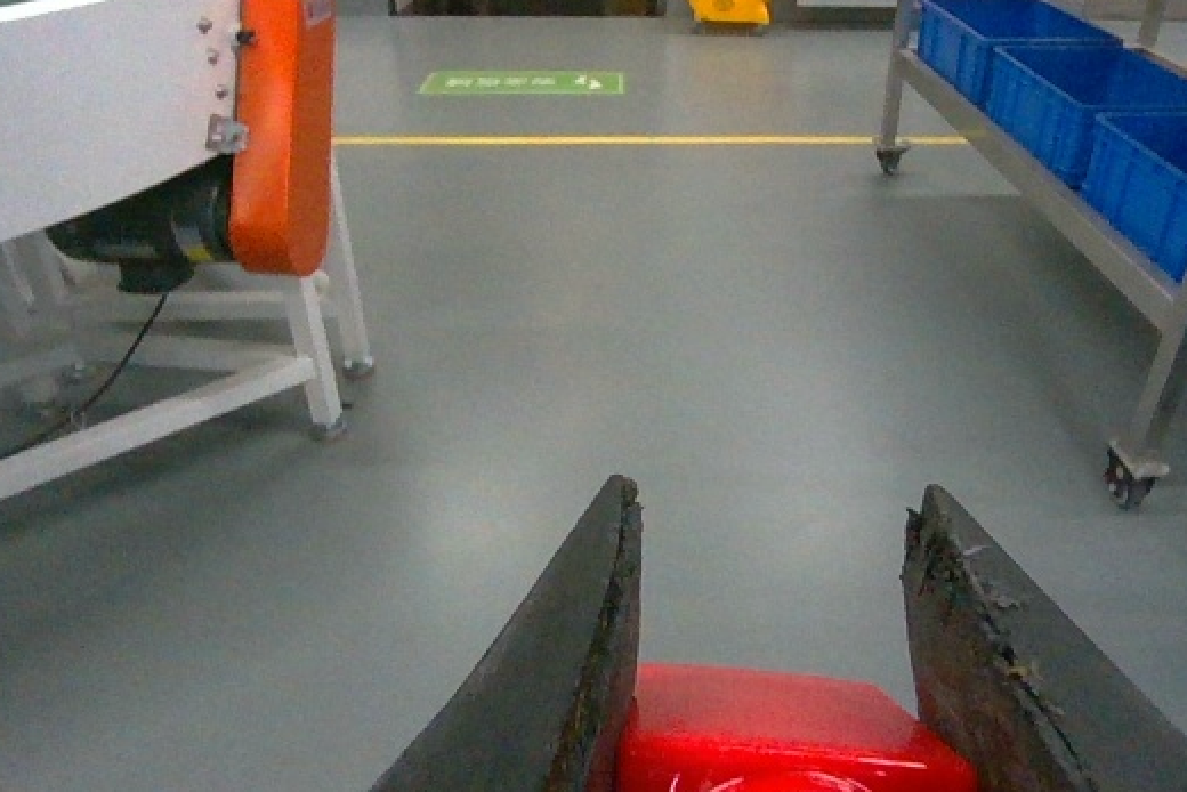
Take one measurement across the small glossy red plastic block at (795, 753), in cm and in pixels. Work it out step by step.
Real size ≈ 3.1 cm
Edges: (619, 753), (953, 753)
Size in pixels = 953 − 619 = 334 px
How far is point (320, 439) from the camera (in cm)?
169.4
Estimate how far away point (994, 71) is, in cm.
209.1
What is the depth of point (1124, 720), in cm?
6.7
